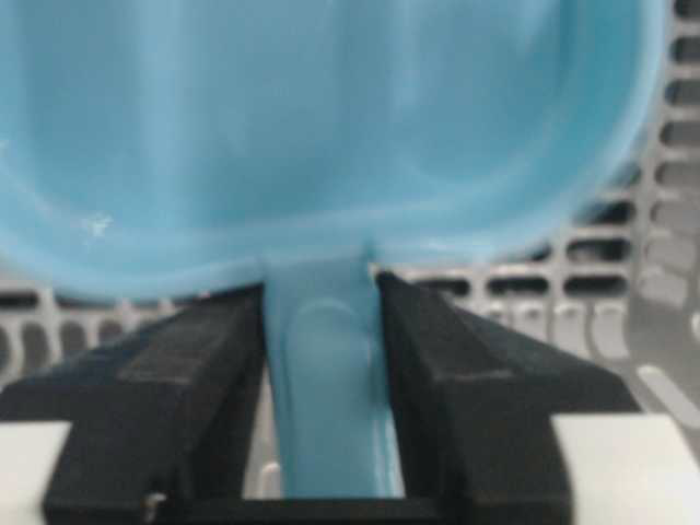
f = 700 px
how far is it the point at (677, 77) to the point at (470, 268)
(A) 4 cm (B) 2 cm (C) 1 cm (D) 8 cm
(D) 8 cm
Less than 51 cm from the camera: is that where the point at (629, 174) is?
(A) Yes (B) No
(A) Yes
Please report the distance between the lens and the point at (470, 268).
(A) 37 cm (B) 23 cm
(B) 23 cm
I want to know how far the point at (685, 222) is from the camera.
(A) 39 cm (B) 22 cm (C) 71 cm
(B) 22 cm
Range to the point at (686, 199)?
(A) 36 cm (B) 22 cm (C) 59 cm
(B) 22 cm
